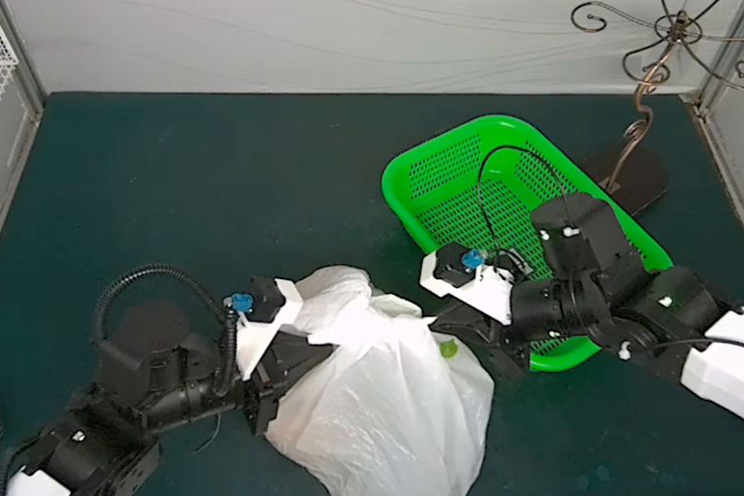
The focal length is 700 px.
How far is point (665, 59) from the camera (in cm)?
90.0
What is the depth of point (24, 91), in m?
1.213
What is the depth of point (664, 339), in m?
0.535
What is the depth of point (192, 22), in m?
1.140
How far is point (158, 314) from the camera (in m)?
0.590
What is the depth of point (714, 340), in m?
0.518
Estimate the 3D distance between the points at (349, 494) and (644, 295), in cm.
40.3
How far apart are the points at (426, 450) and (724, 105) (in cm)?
88.4
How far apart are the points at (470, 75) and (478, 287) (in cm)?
66.0
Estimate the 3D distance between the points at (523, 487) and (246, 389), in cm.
39.4
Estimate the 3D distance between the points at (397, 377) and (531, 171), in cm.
49.3
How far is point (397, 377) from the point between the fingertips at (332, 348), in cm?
7.1
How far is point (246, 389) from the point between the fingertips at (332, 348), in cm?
10.5
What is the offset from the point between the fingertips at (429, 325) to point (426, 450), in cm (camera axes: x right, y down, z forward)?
-0.5, 12.5, -1.8
